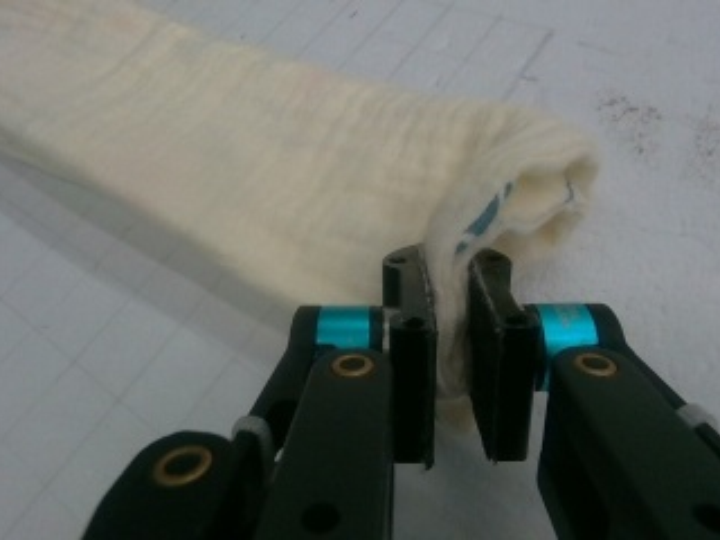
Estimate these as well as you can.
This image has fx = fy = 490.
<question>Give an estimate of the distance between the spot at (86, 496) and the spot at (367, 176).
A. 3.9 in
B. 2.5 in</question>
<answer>A</answer>
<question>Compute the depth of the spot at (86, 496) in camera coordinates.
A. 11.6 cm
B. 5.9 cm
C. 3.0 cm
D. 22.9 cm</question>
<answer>A</answer>
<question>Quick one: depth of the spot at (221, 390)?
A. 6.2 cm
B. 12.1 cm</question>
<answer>B</answer>
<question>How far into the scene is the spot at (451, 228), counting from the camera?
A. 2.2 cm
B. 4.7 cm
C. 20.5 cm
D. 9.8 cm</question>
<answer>D</answer>
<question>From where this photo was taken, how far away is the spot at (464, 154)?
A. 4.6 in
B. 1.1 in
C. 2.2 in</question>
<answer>A</answer>
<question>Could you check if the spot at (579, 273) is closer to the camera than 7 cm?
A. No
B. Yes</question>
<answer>A</answer>
